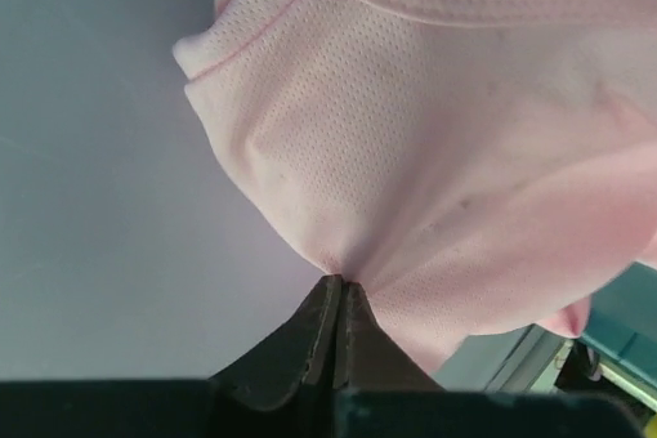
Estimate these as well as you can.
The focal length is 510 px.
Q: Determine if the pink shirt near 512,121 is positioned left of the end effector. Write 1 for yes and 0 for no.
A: 0
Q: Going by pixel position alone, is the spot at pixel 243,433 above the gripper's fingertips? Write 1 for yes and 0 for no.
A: 0
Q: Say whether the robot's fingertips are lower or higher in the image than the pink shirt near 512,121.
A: lower
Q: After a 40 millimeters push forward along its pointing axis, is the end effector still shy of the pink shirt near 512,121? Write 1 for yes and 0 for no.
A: 0
